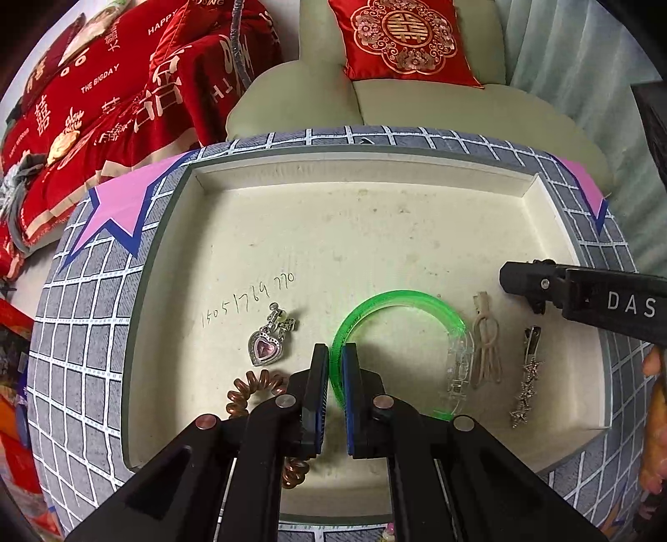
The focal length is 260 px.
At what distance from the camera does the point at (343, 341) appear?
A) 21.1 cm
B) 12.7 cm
B)
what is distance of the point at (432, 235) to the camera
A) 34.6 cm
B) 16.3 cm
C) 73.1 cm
B)
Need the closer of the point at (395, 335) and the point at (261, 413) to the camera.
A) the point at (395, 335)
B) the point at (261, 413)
B)
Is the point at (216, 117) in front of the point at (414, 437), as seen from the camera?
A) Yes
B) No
B)
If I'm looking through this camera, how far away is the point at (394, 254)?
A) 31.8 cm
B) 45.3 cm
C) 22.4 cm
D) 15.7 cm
D)
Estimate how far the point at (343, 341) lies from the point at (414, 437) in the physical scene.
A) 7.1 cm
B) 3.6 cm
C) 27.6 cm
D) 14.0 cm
A)
